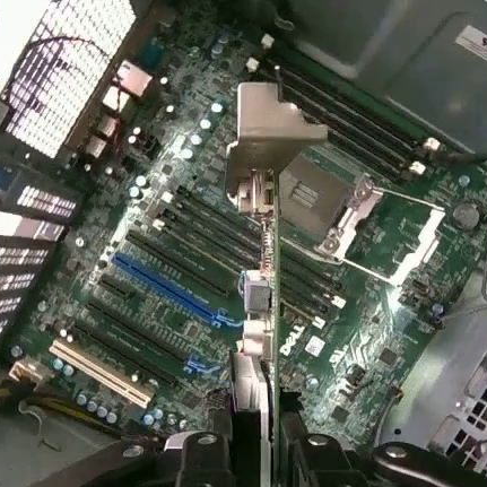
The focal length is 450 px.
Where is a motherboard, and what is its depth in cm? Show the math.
Pixel: (130, 327)
Edge pixels: (147, 427), (350, 85)
Size in pixels = √((350 − 147)² + (427 − 85)²) = 398 px
True size ≈ 30.5 cm
Distance = focal length × true size ÷ size in pixels = 450 × 30.5 ÷ 398 = 34.5 cm
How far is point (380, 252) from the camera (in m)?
0.344
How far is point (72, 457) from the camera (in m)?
0.297
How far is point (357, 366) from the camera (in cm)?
34.5
